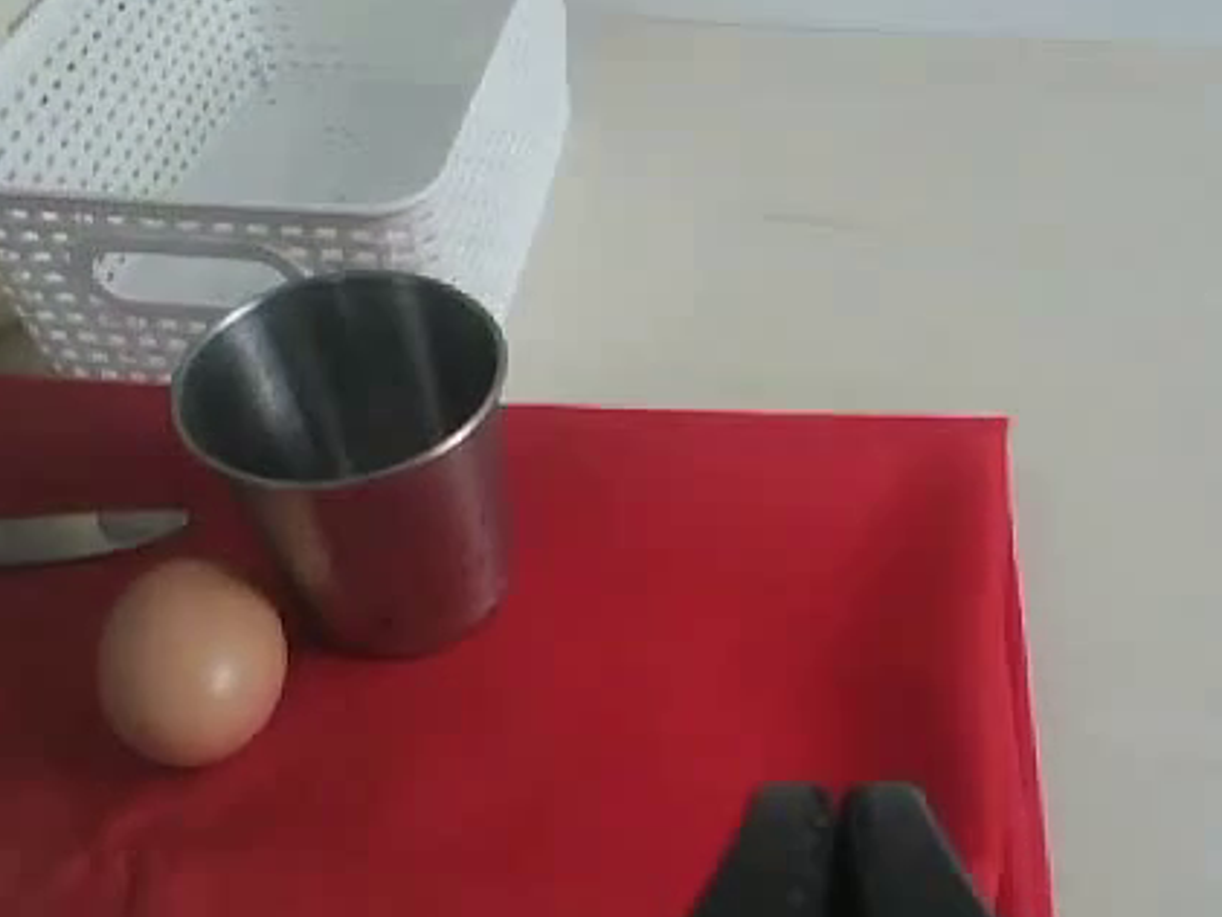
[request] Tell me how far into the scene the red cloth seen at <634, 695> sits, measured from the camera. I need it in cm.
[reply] approximately 37.4 cm
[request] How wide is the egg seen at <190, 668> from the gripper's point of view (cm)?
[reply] approximately 4.5 cm
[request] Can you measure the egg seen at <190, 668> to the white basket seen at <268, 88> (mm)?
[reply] approximately 316 mm
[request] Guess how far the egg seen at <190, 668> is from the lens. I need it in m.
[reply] approximately 0.338 m
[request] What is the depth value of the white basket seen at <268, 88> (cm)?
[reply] approximately 57.1 cm
